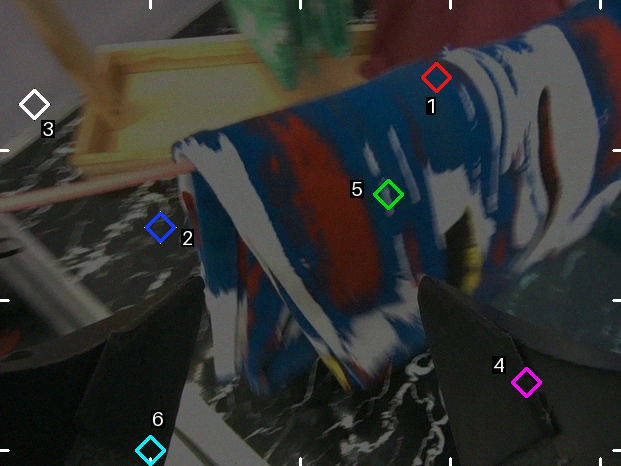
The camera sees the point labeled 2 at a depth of 20.8 in.
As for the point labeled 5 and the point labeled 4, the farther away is the point labeled 5.
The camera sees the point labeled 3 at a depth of 25.7 in.
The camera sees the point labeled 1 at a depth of 6.5 in.
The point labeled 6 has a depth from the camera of 4.0 in.
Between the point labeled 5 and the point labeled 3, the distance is 29.3 in.
